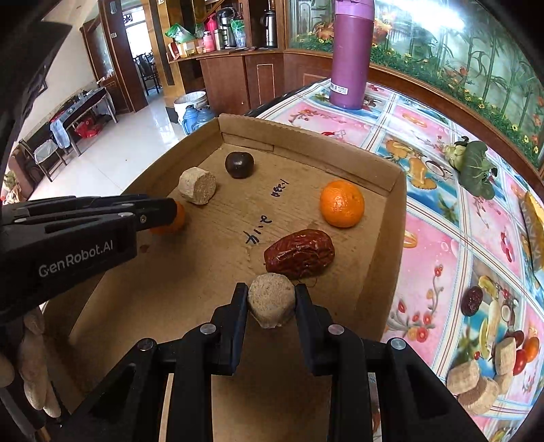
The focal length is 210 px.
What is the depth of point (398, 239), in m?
0.116
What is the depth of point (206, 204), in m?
0.176
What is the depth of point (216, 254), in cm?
14.9
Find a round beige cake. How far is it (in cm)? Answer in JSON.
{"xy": [271, 299], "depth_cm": 10.7}
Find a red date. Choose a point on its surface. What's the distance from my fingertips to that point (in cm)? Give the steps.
Where the fingertips would meet: at (270, 292), depth ≈ 12.9 cm
Red date: at (300, 253), depth ≈ 12.2 cm
Ahead = object depth - fingertip depth = 12.2 - 12.9 = -0.7 cm
Right of the fingertips ≈ 1.7 cm
Down from the fingertips ≈ -2.6 cm
Total distance = √(ahead² + right² + down²) = √((-0.7)² + 1.7² + (-2.6)²) = 3.2 cm
